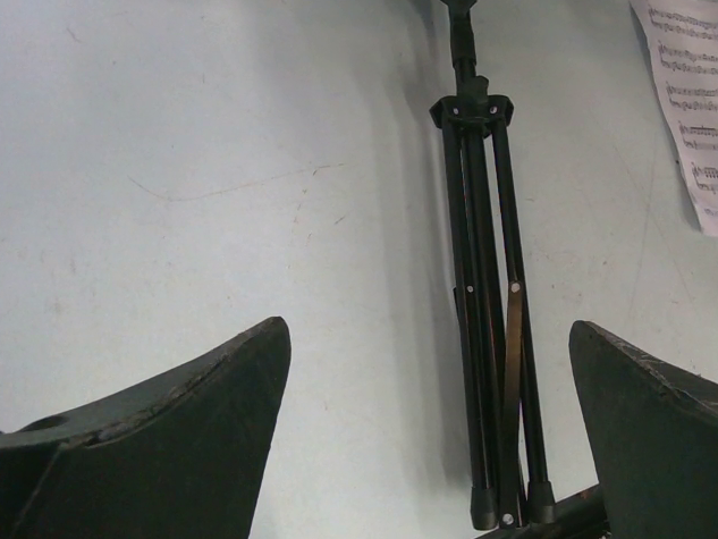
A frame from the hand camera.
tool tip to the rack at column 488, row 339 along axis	10.2 centimeters.
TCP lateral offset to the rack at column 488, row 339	4.1 centimeters right.
